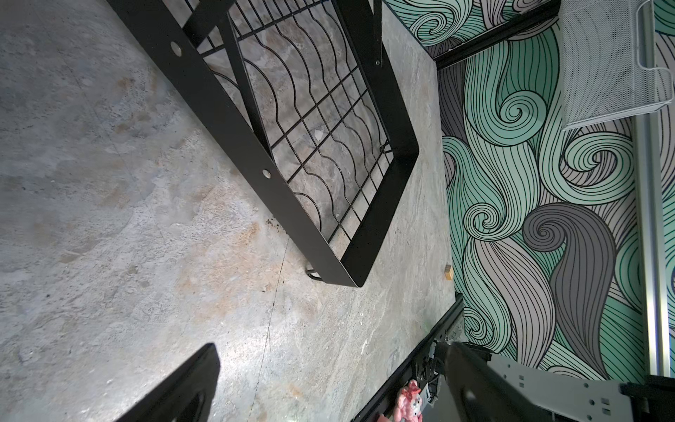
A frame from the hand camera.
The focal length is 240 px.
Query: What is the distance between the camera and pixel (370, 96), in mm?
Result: 402
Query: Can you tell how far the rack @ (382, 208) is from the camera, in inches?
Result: 14.0
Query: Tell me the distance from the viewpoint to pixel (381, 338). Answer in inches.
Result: 16.7
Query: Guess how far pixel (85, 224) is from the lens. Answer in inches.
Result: 6.3
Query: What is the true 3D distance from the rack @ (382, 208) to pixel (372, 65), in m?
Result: 0.210
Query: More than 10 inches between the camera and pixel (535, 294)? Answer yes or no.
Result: yes
